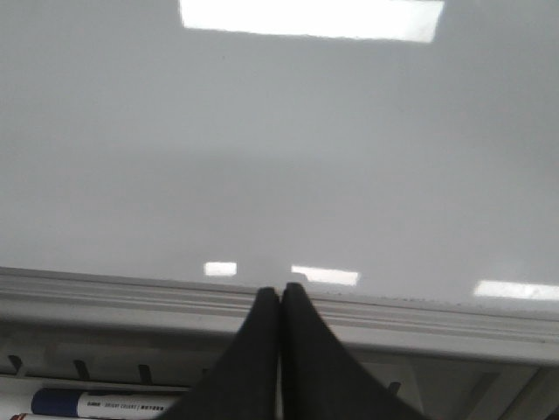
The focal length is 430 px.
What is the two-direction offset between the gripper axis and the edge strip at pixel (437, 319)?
6.0 centimetres right and 3.2 centimetres down
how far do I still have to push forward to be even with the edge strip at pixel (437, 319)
4.2 centimetres
